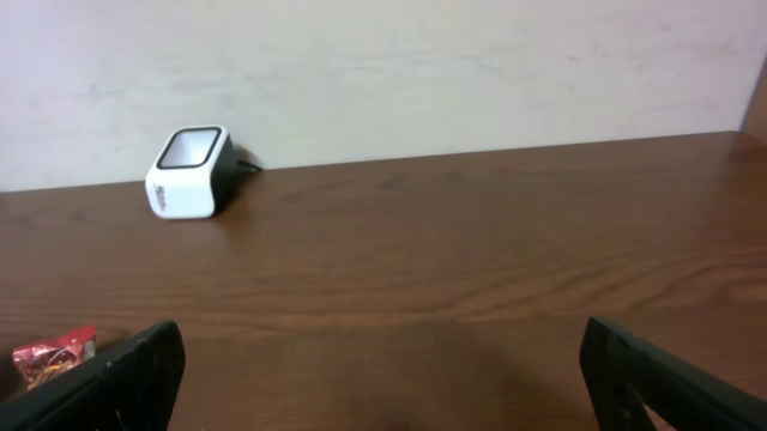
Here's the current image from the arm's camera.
Vertical direction from the gripper axis to the red snack bag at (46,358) in wrist view: Down.
side shift to align with the red snack bag: 237mm left.
fingers to the red snack bag forward along the gripper's pointing direction: 132mm.
